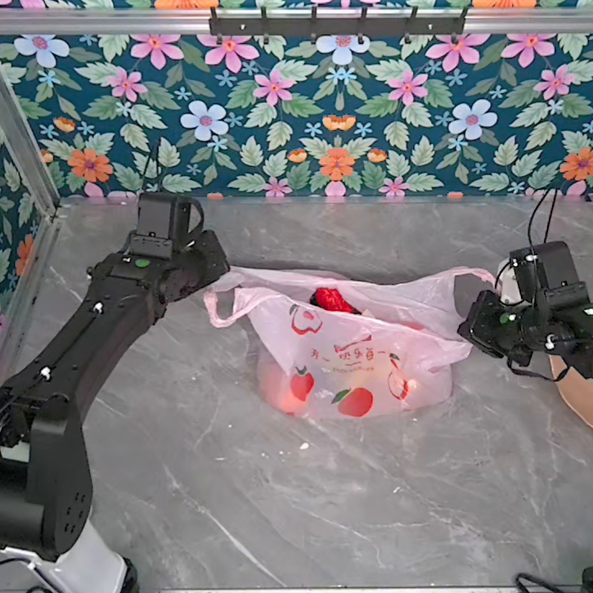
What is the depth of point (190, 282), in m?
0.811
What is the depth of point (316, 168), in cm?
121.1
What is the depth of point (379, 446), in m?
0.913
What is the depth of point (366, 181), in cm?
124.0
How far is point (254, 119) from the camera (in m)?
1.123
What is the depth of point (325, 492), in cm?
86.9
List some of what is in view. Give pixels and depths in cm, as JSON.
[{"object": "black hook rail", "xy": [314, 25], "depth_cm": 93.9}]
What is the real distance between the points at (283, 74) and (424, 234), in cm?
41.2
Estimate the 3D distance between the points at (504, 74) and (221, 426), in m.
0.764
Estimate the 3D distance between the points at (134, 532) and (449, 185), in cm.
85.8
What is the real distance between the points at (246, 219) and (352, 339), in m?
0.466
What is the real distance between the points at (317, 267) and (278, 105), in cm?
30.9
